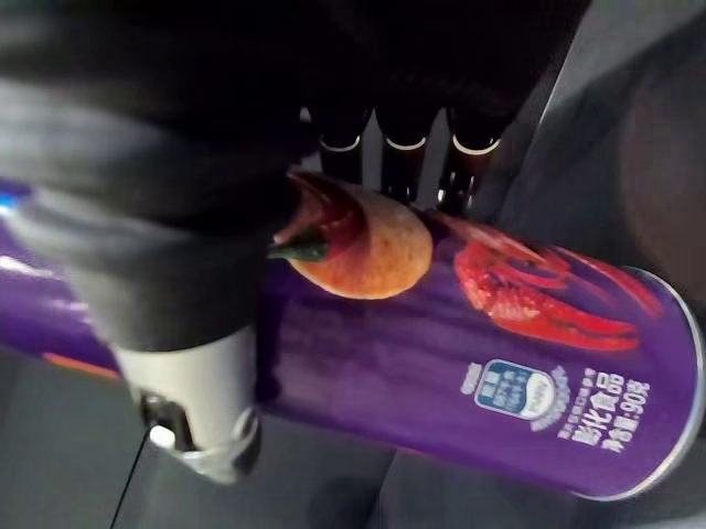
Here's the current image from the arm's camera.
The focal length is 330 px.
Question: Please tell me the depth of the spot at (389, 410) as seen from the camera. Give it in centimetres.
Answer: Approximately 8.1 cm.

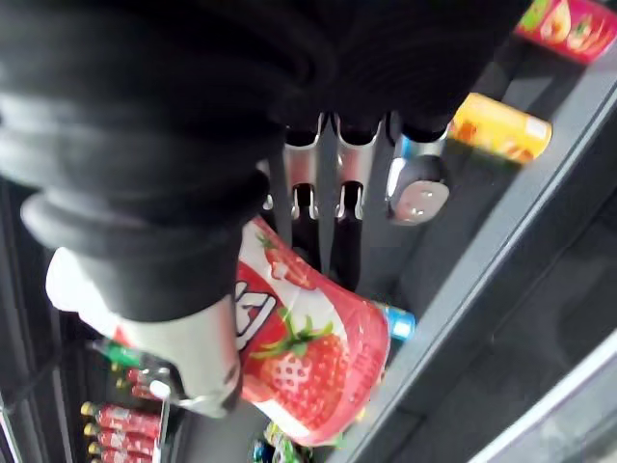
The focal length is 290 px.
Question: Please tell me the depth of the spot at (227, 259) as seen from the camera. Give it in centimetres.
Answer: Approximately 6.9 cm.

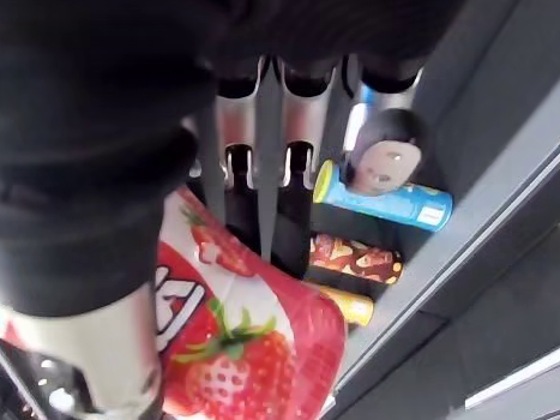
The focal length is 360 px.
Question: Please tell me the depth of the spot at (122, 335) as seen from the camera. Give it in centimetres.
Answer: Approximately 7.2 cm.

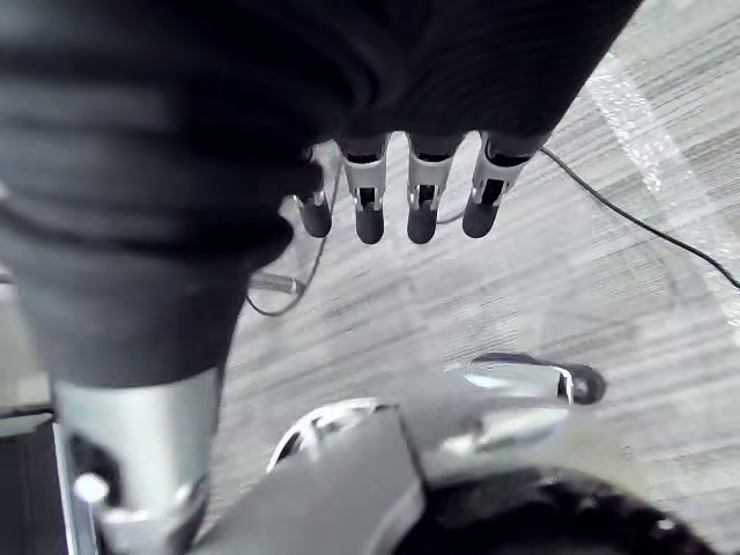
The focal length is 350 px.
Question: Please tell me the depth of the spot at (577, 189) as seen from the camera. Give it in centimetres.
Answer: Approximately 62.0 cm.

